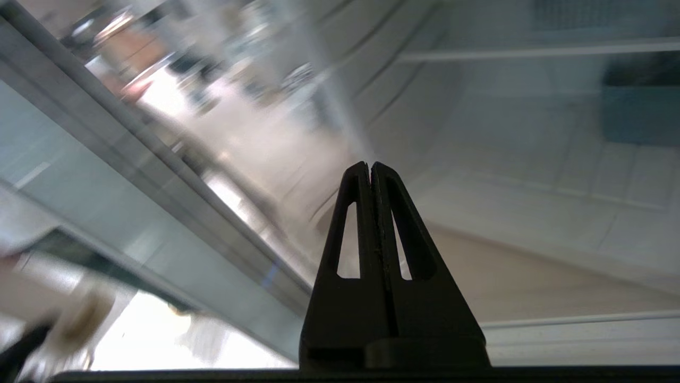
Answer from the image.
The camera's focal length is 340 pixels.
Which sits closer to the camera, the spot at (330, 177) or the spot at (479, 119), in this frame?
spot at (479, 119)

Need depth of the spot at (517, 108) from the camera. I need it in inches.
18.6

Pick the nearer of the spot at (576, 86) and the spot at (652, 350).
spot at (652, 350)

